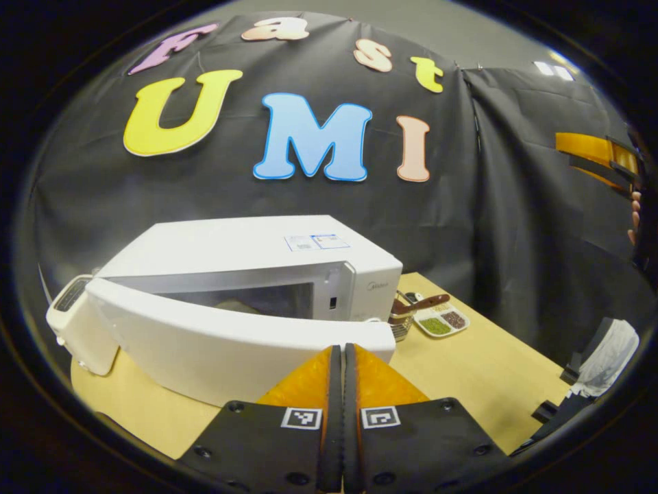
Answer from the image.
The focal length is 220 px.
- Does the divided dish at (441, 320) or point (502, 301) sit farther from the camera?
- point (502, 301)
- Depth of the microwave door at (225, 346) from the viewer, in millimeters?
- approximately 128 millimeters
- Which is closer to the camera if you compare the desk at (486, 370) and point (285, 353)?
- point (285, 353)
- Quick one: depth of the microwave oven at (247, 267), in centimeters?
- approximately 24.8 centimeters
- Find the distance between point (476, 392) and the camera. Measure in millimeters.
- approximately 279 millimeters
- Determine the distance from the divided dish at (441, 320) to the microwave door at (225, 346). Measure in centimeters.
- approximately 57.8 centimeters
